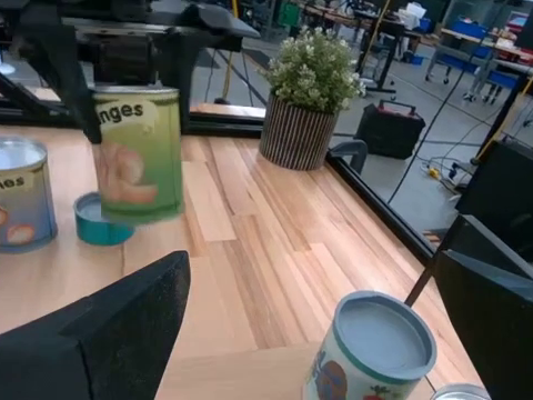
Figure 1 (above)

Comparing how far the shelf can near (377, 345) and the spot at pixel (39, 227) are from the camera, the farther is the spot at pixel (39, 227).
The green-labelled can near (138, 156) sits 264 millimetres from the camera.
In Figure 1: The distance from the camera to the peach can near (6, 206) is 360 millimetres.
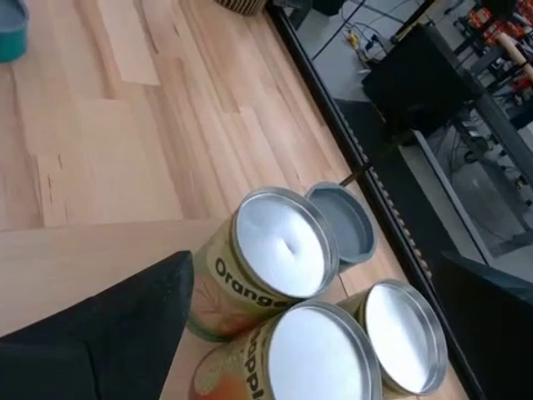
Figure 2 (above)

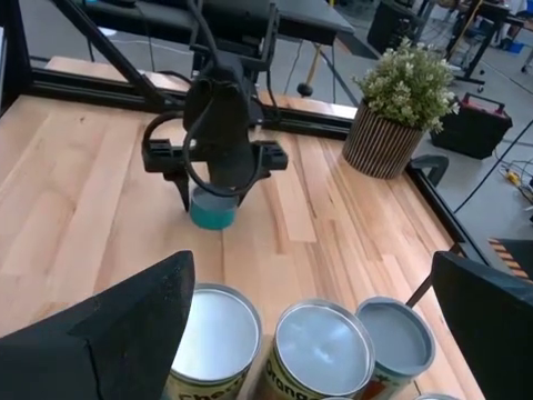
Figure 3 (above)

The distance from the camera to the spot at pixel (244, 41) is 370 millimetres.
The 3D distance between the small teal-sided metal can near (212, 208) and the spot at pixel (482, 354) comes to 413 millimetres.
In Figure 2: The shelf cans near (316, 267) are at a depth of 208 millimetres.
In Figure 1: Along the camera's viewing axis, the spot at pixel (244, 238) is 473 millimetres out.
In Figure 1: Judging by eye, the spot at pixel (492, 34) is 5158 millimetres from the camera.
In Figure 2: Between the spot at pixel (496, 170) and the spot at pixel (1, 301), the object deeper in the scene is the spot at pixel (496, 170).
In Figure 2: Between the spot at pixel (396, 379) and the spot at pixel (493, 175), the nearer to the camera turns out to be the spot at pixel (396, 379).
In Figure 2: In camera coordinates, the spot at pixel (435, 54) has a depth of 2175 millimetres.
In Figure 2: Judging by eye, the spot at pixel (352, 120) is 2319 millimetres from the camera.
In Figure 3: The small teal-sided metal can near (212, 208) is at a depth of 476 millimetres.
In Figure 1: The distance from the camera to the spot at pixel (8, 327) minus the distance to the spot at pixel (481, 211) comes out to -2005 millimetres.
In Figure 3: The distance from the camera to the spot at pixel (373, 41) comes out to 4530 millimetres.
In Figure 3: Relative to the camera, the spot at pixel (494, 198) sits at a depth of 2494 millimetres.
